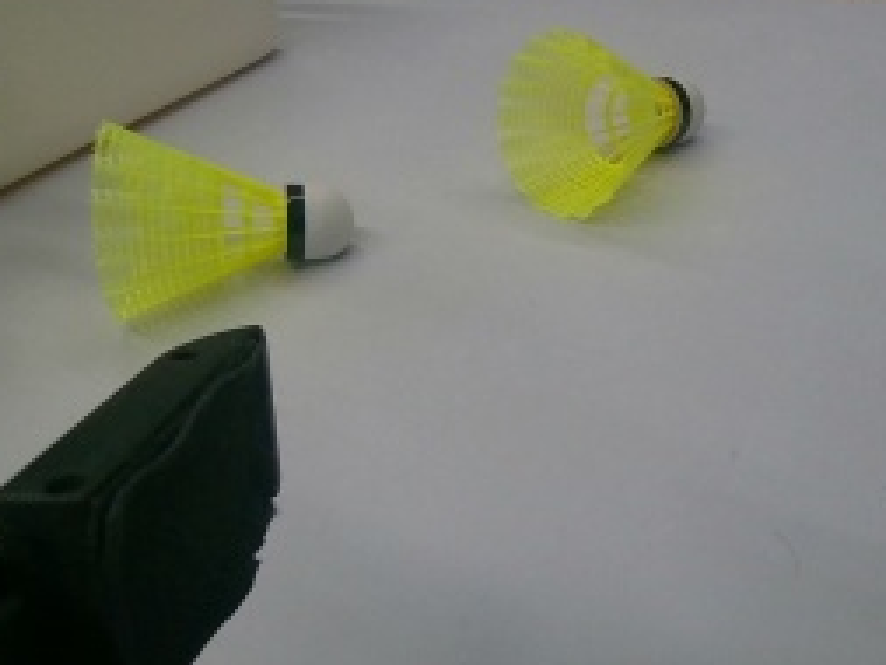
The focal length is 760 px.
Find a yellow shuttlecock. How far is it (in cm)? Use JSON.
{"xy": [590, 113], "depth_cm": 29.6}
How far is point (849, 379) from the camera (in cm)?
19.9
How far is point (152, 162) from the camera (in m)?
0.244
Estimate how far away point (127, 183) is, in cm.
24.0
